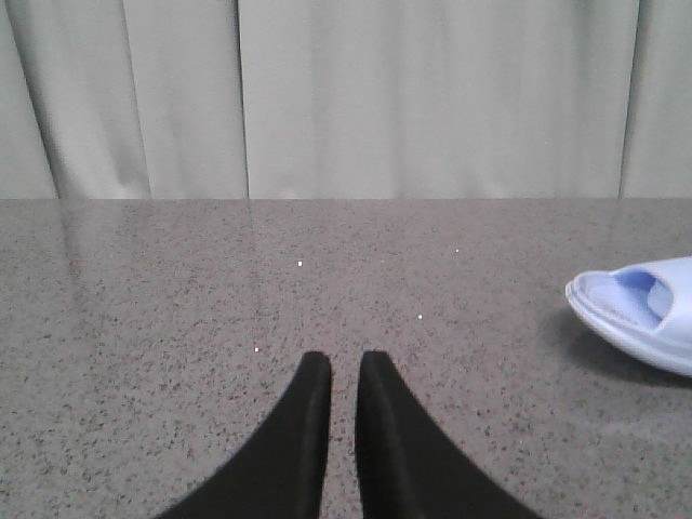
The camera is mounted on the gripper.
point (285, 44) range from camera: 574 millimeters
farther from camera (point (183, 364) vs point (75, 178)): Point (75, 178)
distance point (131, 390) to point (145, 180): 385 millimeters
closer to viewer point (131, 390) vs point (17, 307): Point (131, 390)
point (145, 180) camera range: 637 millimeters
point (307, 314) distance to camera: 382 millimeters
